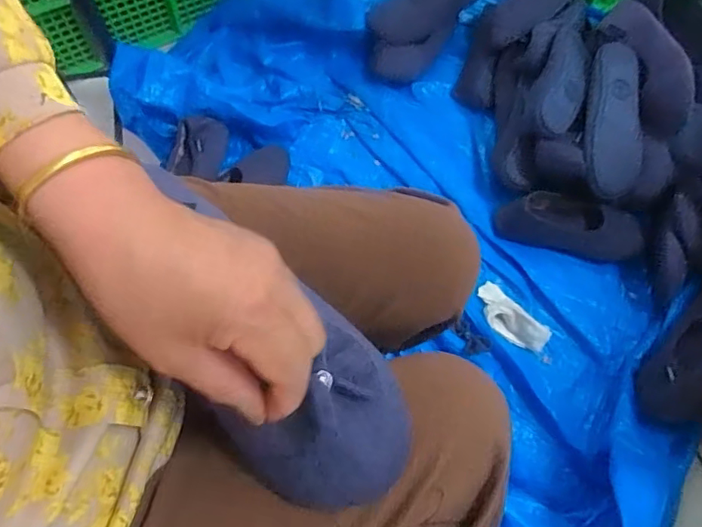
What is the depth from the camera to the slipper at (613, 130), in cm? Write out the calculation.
Opposite edges: (613, 41), (613, 200)
True span across the line of sight: about 25.8 cm
Apparent span = 200 - 41 = 159 px
Focal length: about 540 px
Distance from the camera = focal length * true span / apparent span = 540 * 25.8 / 159 = 87.6 cm
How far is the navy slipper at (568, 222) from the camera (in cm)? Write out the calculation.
Opposite edges: (498, 208), (644, 243)
True span across the line of sight: about 25.6 cm
Apparent span = sqrt((644 - 498)^2 + (243 - 208)^2) = 150 px
Distance from the camera = focal length * true span / apparent span = 540 * 25.6 / 150 = 92.2 cm
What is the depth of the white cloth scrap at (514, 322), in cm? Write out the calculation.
Opposite edges: (477, 291), (544, 347)
True span across the line of sight: about 13.7 cm
Apparent span = sqrt((544 - 477)^2 + (347 - 291)^2) = 87 px
Distance from the camera = focal length * true span / apparent span = 540 * 13.7 / 87 = 85.0 cm
